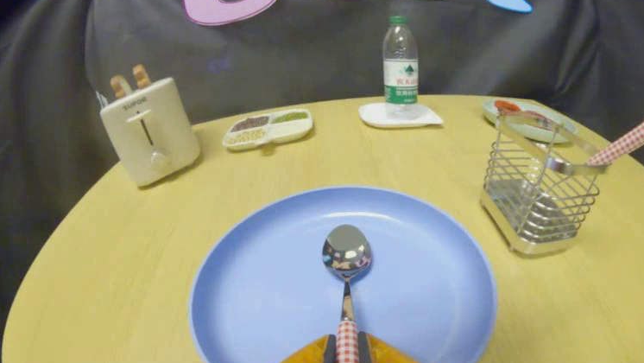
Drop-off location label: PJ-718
Compute the depth difference, the divided snack tray located at (x=268, y=129) minus pixel (x=346, y=327). Report lengths in cm. Reply in plain English. Answer: The offset in depth of the divided snack tray located at (x=268, y=129) relative to pixel (x=346, y=327) is 36.1 cm.
Is pixel (x=193, y=354) further away from the camera than the small dish located at (x=526, y=117)? Answer: no
i need the depth for the spot located at (x=347, y=251)
Report lengths in cm. Reply in plain English. Answer: Along the camera's viewing axis, the spot located at (x=347, y=251) is 20.0 cm out.
Who's closer to the camera, the blue plate located at (x=258, y=284) or the cream toaster located at (x=150, y=130)? Reply in plain English. Answer: Of the blue plate located at (x=258, y=284) and the cream toaster located at (x=150, y=130), the lower depth value goes to the blue plate.
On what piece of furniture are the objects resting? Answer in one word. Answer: Table
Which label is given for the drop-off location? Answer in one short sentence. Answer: The drop-off location label is PJ-718.
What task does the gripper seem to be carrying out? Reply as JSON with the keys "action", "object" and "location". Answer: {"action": "picking up or placing", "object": "spoon", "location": "over the blue plate"}
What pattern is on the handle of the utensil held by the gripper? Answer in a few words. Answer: Red and white checks
